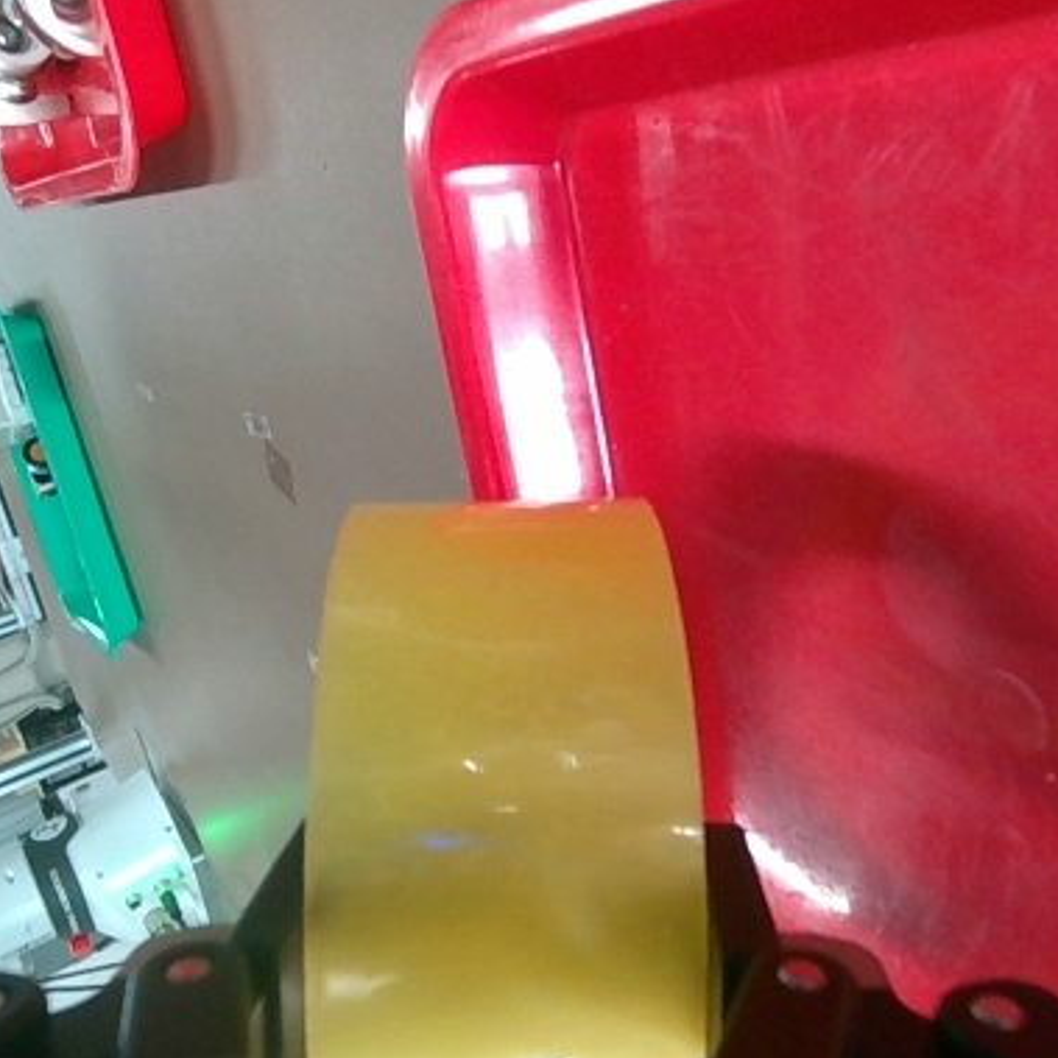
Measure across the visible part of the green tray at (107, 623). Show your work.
Actual size ~ 31.5 cm
Edges: (1, 311), (115, 653)
Size in pixels = sqrt((115 - 1)**2 + (653 - 311)**2) = 360 px
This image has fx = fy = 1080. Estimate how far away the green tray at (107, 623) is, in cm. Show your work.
Distance = focal length * actual size / size in pixels = 1080 * 31.5 / 360 = 94.5 cm
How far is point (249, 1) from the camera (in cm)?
36.6
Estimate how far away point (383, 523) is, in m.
0.166
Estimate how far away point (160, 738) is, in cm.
111.4
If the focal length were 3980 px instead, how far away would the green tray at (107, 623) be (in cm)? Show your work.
Distance = focal length * actual size / size in pixels = 3980 * 31.5 / 360 = 348.2 cm
